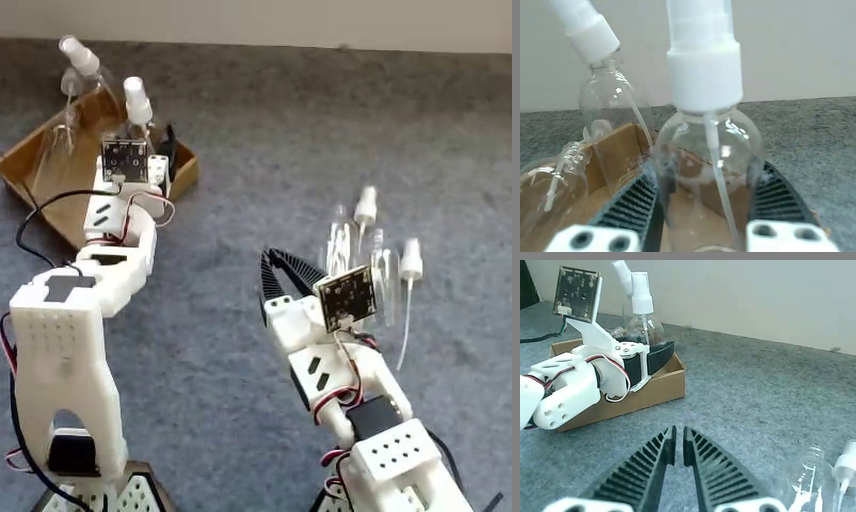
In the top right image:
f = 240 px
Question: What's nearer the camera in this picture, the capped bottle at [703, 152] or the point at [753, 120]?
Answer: the capped bottle at [703, 152]

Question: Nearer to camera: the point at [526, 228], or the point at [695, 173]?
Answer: The point at [695, 173], by the look of it.

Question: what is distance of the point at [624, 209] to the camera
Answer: Somewhere near 8.6 cm.

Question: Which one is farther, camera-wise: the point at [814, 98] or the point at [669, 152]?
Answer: That's the point at [814, 98].

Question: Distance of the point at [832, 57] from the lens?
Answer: About 26.7 cm.

